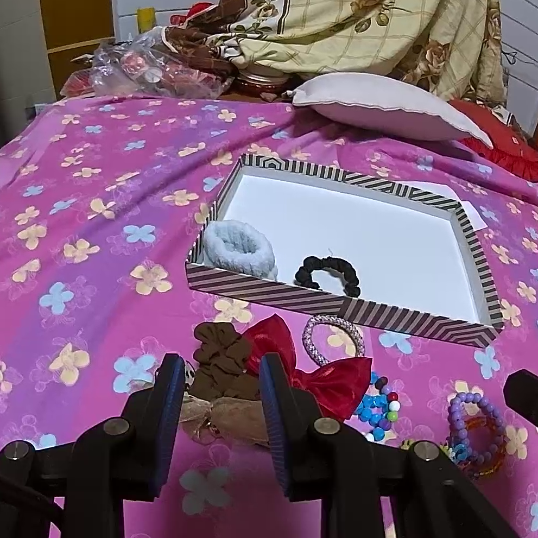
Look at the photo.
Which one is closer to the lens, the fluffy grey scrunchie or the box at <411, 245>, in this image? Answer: the fluffy grey scrunchie
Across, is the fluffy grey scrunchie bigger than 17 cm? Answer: nope
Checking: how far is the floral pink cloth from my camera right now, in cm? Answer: 32.9 cm
